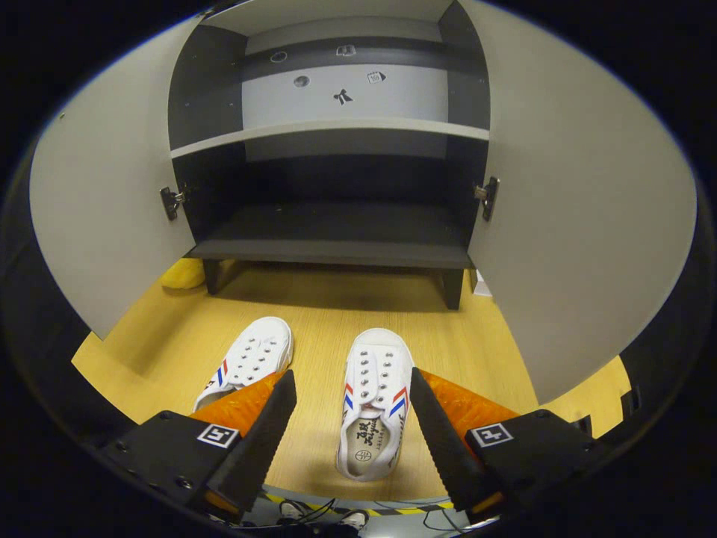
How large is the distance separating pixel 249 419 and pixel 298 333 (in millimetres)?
256

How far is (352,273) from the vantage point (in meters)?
0.454

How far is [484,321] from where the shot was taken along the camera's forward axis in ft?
1.132

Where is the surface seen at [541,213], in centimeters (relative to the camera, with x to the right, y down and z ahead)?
(15.1, -5.3, 14.9)

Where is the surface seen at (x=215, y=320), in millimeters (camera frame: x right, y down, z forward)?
(-240, 98, 340)

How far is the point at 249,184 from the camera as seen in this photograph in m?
0.505

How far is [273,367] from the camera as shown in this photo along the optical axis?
23.8 centimetres

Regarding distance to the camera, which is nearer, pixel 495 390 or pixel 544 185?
pixel 544 185

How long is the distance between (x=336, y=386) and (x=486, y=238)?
0.271 metres

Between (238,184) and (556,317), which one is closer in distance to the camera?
(556,317)

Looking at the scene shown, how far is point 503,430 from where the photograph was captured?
5.7 cm

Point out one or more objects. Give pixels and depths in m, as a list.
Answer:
- shoe cabinet (334, 232): 0.368 m
- wood floor (323, 299): 0.394 m

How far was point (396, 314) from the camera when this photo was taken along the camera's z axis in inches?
14.44

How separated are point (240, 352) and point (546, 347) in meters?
0.319

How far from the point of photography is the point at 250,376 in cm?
21.9

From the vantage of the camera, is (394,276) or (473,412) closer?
(473,412)

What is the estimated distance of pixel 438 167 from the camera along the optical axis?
0.464m

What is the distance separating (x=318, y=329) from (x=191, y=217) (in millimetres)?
302
